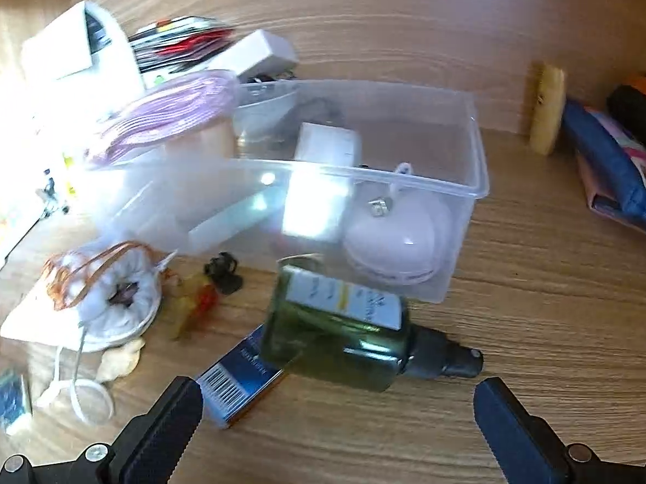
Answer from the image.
The dark green bottle is roughly 38 millimetres across.
Depth-wise, of the small blue barcoded box and the dark green bottle, the nearer is the dark green bottle.
